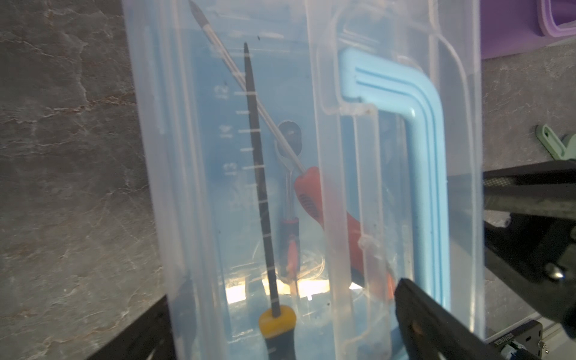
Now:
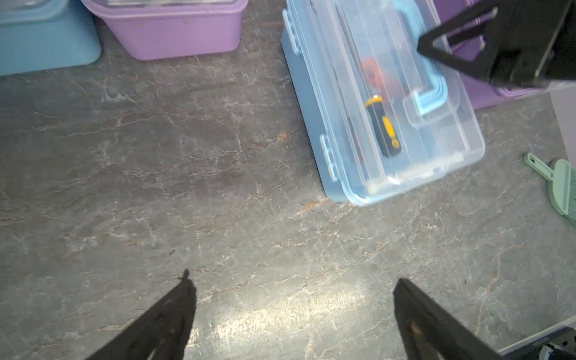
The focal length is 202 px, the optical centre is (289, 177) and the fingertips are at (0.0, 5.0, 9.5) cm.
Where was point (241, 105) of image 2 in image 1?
[84, 16]
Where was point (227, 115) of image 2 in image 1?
[52, 35]
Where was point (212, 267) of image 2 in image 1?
[45, 309]
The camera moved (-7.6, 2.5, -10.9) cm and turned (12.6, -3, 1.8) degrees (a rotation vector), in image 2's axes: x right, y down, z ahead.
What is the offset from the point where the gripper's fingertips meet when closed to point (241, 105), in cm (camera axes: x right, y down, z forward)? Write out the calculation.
In image 1: (84, 16)
Lens distortion: small
With the camera's turn undone = (84, 16) rotated by (-12.6, 3, -1.8) degrees = (124, 89)
Shift in x = 124 − 241 = -117 px
Pixels from centre = 124 − 289 = -165 px
Depth = (focal length × move right − pixels from centre × move ahead) ÷ shift = (202 × (-7.6) − (-165) × (-10.9)) ÷ (-117) = (-1535.2 − 1798.5) ÷ (-117) = -3333.7 ÷ (-117) = 28.5 cm
Right of the camera ≈ -6.7 cm
Down from the camera ≈ -9.5 cm
From the fingertips = (right, down, depth) − fingertips = (-6.7, -9.5, 28.5) − (0.0, 5.0, 9.5) = (-6.7, -14.5, 19.0) cm
Would closing now pinch that exact spot? no
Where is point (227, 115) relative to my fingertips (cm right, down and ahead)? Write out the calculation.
In image 1: (52, 35)
Lens distortion: small
With the camera's turn undone = (52, 35) rotated by (-12.6, 3, -1.8) degrees = (96, 105)
Shift in x = 96 − 227 = -131 px
Pixels from centre = 96 − 289 = -193 px
Depth = (focal length × move right − pixels from centre × move ahead) ÷ shift = (202 × (-7.6) − (-193) × (-10.9)) ÷ (-131) = (-1535.2 − 2103.7) ÷ (-131) = -3638.9 ÷ (-131) = 27.8 cm
Right of the camera ≈ -8.5 cm
Down from the camera ≈ -8.0 cm
From the fingertips = (right, down, depth) − fingertips = (-8.5, -8.0, 27.8) − (0.0, 5.0, 9.5) = (-8.5, -13.0, 18.3) cm
Would closing now pinch that exact spot? no
